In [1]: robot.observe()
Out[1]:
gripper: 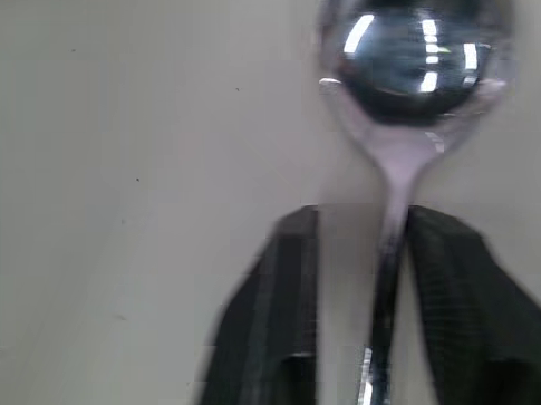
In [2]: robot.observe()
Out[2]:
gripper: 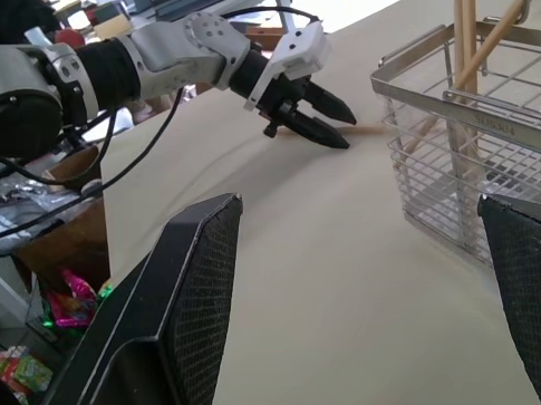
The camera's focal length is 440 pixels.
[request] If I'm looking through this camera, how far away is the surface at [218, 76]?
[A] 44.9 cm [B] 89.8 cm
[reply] A
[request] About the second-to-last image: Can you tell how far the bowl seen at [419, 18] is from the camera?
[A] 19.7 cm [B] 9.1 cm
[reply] B
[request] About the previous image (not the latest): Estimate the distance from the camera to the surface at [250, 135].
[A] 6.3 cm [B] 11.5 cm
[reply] B
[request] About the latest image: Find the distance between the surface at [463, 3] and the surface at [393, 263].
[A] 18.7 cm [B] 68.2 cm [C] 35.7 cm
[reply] A
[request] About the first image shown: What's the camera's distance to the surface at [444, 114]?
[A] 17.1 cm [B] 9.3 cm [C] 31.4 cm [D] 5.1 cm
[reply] B
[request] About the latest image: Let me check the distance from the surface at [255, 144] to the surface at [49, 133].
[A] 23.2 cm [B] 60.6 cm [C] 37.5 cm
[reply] A
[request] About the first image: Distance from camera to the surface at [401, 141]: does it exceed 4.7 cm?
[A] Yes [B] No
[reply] A
